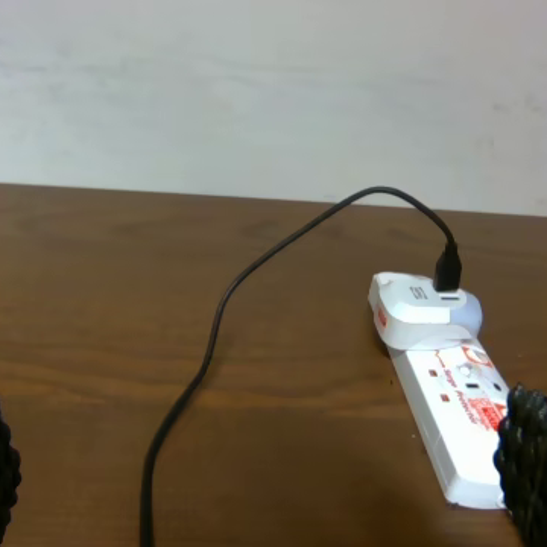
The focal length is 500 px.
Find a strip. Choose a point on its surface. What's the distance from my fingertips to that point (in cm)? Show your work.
Where the fingertips would meet: pixel (245, 452), depth: about 9.5 cm
Strip: pixel (456, 397), depth: about 30.1 cm
Ahead = object depth - fingertip depth = 30.1 - 9.5 = 20.6 cm
Right of the fingertips: about 12.9 cm
Down from the fingertips: about 4.3 cm
Total distance = sqrt(ahead^2 + right^2 + down^2) = sqrt(20.6^2 + 12.9^2 + 4.3^2) = 24.7 cm
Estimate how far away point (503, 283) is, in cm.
46.8
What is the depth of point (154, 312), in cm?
40.1
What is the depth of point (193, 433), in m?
0.30
